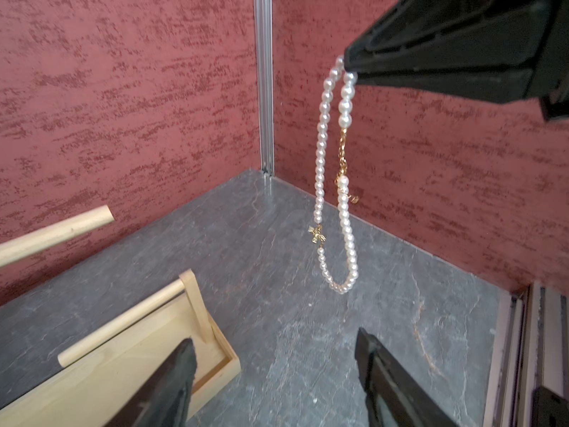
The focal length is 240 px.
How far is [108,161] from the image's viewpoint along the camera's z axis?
1.602 ft

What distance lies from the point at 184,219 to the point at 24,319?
0.331 meters

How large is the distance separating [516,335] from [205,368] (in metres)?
0.526

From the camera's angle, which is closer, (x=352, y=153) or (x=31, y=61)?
(x=31, y=61)

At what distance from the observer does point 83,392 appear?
0.335 meters

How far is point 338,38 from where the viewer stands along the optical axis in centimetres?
53.2

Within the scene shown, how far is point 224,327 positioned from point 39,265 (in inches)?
15.75

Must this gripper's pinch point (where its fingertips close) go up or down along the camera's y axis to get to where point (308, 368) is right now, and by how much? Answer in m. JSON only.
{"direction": "down", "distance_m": 0.173}

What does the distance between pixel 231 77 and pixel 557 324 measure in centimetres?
83.2

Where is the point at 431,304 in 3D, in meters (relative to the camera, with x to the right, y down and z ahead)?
(0.276, 0.159, 0.459)

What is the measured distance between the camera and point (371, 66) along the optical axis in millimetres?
128

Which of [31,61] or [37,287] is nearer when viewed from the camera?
[31,61]

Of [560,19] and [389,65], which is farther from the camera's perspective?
[389,65]

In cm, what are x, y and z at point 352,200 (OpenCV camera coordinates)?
(19.6, -3.5, 69.6)

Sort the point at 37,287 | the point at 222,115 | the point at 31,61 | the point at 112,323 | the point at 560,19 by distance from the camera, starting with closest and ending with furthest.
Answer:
the point at 560,19, the point at 112,323, the point at 31,61, the point at 37,287, the point at 222,115

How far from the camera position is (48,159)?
0.413 metres

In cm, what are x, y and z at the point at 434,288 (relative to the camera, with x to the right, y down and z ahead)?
(29.5, 13.9, 48.3)

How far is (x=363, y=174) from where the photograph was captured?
64.1 cm

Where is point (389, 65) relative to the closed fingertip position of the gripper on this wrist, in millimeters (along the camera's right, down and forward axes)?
(56, -120, 27)

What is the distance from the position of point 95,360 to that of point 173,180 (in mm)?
394

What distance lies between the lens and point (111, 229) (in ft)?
1.800

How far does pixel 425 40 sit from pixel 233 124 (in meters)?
0.644

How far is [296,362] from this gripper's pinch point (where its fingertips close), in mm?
329

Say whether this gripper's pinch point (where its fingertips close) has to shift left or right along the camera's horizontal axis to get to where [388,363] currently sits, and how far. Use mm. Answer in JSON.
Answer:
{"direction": "right", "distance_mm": 36}

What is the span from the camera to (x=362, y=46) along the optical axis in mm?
132

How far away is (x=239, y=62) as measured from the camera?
631 millimetres

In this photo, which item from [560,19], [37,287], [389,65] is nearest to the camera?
[560,19]
